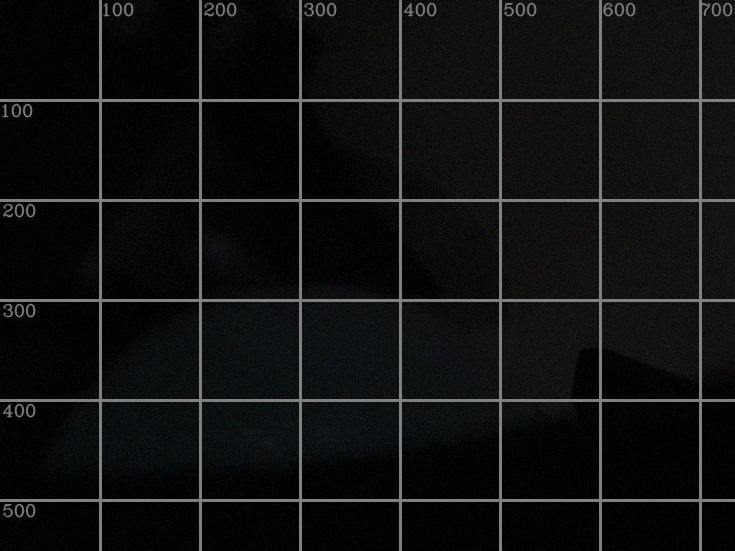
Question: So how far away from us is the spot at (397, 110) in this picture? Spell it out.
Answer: Nineteen centimetres.

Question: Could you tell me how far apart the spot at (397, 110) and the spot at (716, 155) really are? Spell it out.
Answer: Nine centimetres.

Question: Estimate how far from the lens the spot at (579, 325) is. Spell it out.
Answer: Twenty centimetres.

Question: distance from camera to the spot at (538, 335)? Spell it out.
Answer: Twenty centimetres.

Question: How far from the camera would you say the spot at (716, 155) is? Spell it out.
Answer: Nineteen centimetres.

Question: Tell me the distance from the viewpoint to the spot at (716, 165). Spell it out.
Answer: Nineteen centimetres.

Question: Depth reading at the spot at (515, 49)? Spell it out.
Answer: Nineteen centimetres.

